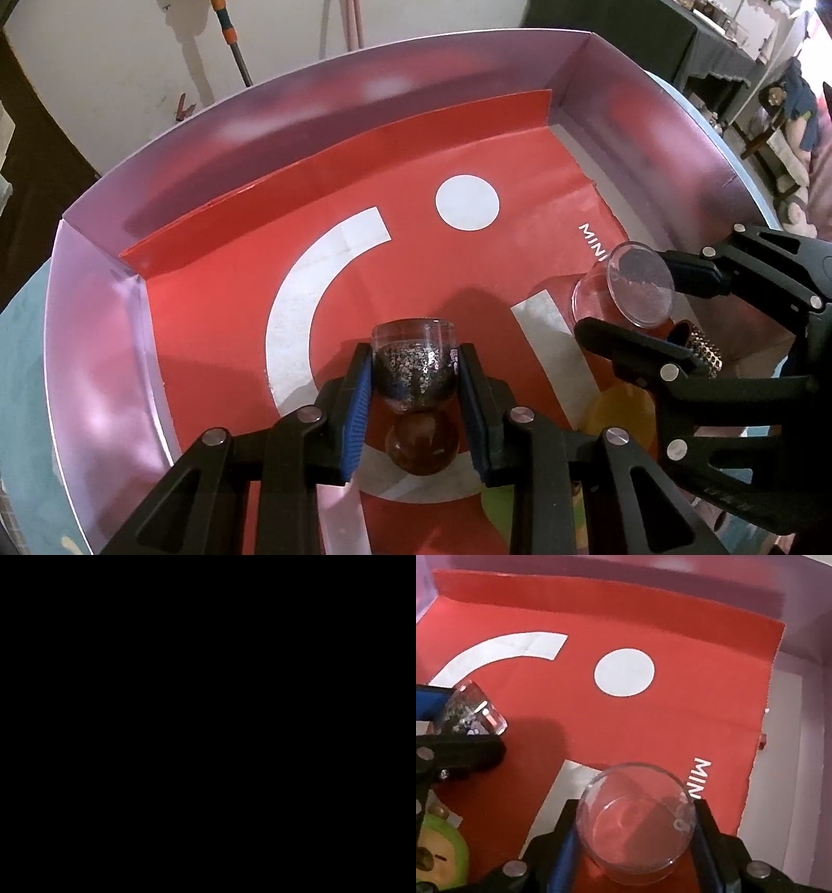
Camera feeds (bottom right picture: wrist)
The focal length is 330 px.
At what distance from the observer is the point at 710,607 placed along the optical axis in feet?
0.521

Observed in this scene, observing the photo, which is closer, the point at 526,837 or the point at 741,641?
the point at 526,837

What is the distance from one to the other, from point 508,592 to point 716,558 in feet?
0.446

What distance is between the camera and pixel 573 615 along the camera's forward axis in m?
0.194

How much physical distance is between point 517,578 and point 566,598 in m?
0.038

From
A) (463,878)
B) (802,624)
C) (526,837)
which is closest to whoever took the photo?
(463,878)

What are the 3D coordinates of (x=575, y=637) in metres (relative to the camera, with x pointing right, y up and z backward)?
(-0.029, 0.051, -0.188)

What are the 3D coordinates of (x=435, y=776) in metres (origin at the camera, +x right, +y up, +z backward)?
(-0.073, -0.020, -0.109)

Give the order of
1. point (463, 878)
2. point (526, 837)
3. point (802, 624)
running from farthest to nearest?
point (802, 624) → point (526, 837) → point (463, 878)

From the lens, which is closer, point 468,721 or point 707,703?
point 468,721

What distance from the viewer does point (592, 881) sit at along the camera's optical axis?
120 mm

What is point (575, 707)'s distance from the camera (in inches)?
6.48

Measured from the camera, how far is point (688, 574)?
158mm

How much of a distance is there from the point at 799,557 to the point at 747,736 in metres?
0.094

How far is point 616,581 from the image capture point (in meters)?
0.176

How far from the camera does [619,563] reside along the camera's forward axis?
0.547 feet

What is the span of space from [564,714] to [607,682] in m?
0.028

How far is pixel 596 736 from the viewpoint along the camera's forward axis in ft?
0.508

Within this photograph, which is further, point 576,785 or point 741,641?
point 741,641

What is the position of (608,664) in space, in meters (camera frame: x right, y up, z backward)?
(-0.009, 0.033, -0.176)

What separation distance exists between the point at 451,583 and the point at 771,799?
25.7 centimetres

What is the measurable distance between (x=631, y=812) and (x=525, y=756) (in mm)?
70

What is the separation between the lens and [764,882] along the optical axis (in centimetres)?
6.8
